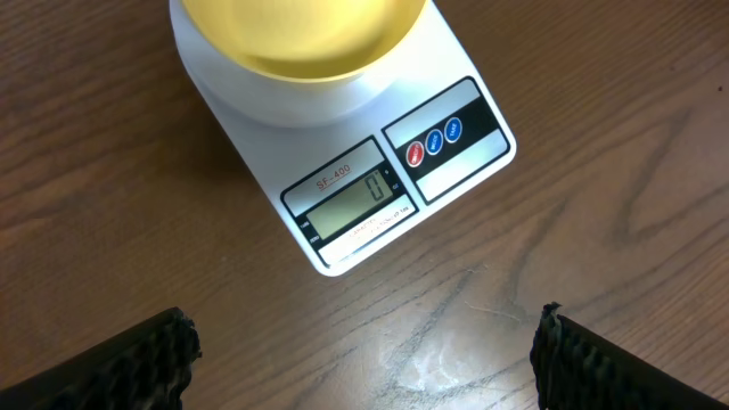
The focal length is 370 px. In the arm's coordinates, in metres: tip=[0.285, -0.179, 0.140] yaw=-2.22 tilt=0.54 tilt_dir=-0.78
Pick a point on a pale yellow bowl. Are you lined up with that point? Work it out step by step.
Pale yellow bowl: at (300, 40)
Spot straight below the gripper: (348, 273)
Gap right in the image ≈ -0.029 m
Gap up in the image ≈ 0.131 m
Image right, in the arm's axes = (cos(yaw), sin(yaw)) = (cos(-2.22), sin(-2.22)) = (-0.605, -0.797)
Image up, in the arm's axes = (-sin(yaw), cos(yaw)) = (0.797, -0.605)
Move = gap right × image right + gap up × image up = -0.029 × (-0.605, -0.797) + 0.131 × (0.797, -0.605) = (0.122, -0.056) m
New position = tip + move = (0.285, -0.179) + (0.122, -0.056) = (0.407, -0.235) m
Distance to move = √(0.122² + (-0.056)²) = 0.134 m
Lined up (within 0.02 m)? 0.134 ≥ 0.02, so no
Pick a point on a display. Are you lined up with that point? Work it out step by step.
Display: at (350, 204)
Spot straight below the gripper: (348, 273)
Gap right in the image ≈ 0.000 m
Gap up in the image ≈ 0.044 m
Image right, in the arm's axes = (cos(yaw), sin(yaw)) = (cos(-2.22), sin(-2.22)) = (-0.605, -0.797)
Image up, in the arm's axes = (-sin(yaw), cos(yaw)) = (0.797, -0.605)
Move = gap right × image right + gap up × image up = 0.000 × (-0.605, -0.797) + 0.044 × (0.797, -0.605) = (0.035, -0.027) m
New position = tip + move = (0.285, -0.179) + (0.035, -0.027) = (0.320, -0.206) m
Distance to move = √(0.035² + (-0.027)²) = 0.044 m
Lined up (within 0.02 m)? 0.044 ≥ 0.02, so no
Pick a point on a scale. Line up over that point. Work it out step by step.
Scale: at (366, 152)
Spot straight below the gripper: (348, 273)
Gap right in the image ≈ 0.009 m
Gap up in the image ≈ 0.076 m
Image right, in the arm's axes = (cos(yaw), sin(yaw)) = (cos(-2.22), sin(-2.22)) = (-0.605, -0.797)
Image up, in the arm's axes = (-sin(yaw), cos(yaw)) = (0.797, -0.605)
Move = gap right × image right + gap up × image up = 0.009 × (-0.605, -0.797) + 0.076 × (0.797, -0.605) = (0.055, -0.053) m
New position = tip + move = (0.285, -0.179) + (0.055, -0.053) = (0.340, -0.232) m
Distance to move = √(0.055² + (-0.053)²) = 0.076 m
Lined up already (within 0.02 m)? 0.076 ≥ 0.02, so no
